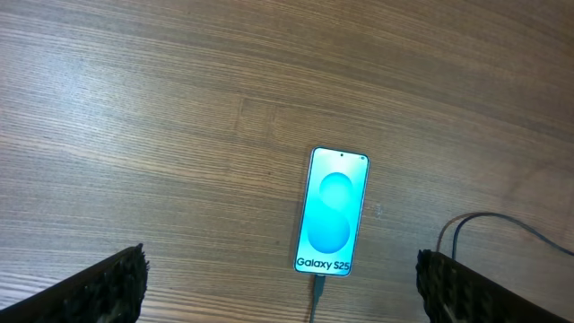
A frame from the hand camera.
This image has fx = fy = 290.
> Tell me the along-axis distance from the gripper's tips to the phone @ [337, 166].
About 23.1 cm along the axis.
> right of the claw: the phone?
Yes.
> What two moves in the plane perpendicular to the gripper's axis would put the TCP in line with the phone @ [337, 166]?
It's 5.8 cm to the right and 8.1 cm down.
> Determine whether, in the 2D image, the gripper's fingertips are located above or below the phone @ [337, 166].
In the 2D image, the gripper's fingertips are below the phone @ [337, 166].
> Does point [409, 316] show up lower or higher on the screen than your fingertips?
Point [409, 316] is lower in the image.
